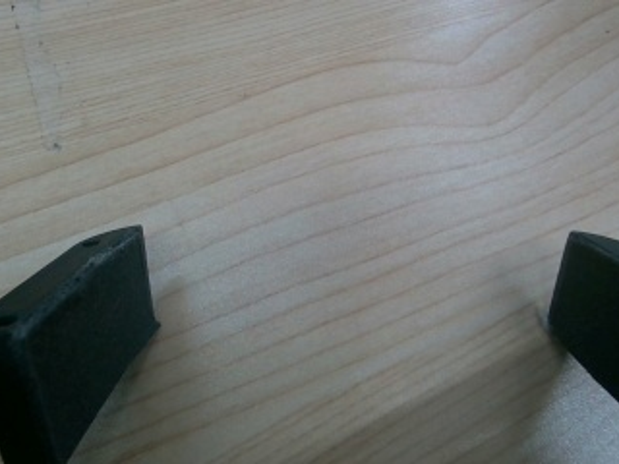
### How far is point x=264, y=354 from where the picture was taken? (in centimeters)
9.8

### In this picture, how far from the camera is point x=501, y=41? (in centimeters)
14.0

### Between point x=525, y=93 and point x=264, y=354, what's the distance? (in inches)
4.4

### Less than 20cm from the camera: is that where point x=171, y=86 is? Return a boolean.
True

